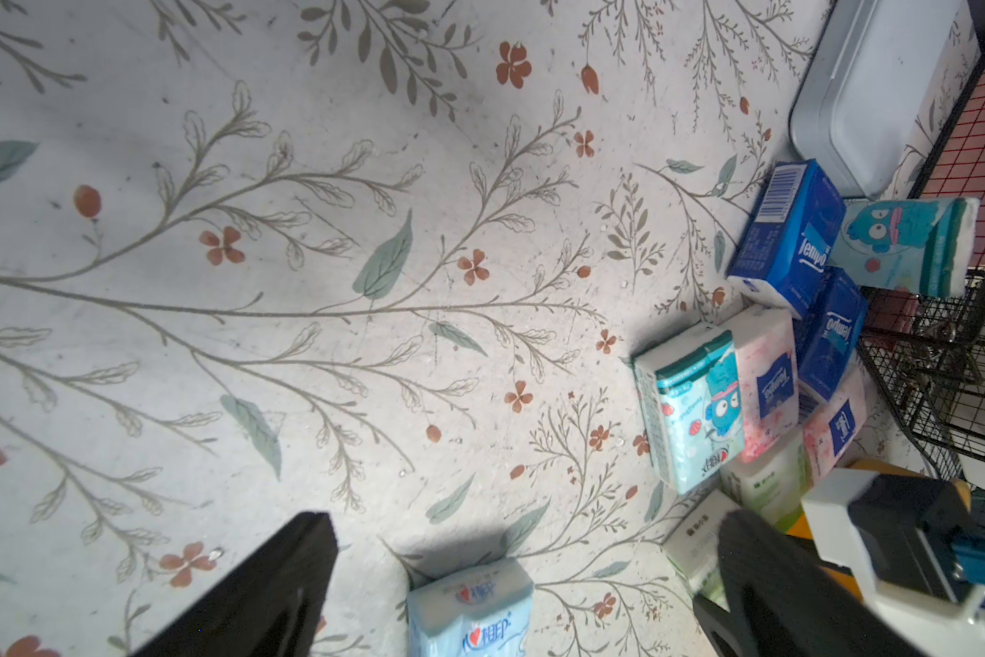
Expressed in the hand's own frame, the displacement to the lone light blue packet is 1 in to the left, 4 in down and 1 in forward.
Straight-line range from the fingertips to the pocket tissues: 8 in.
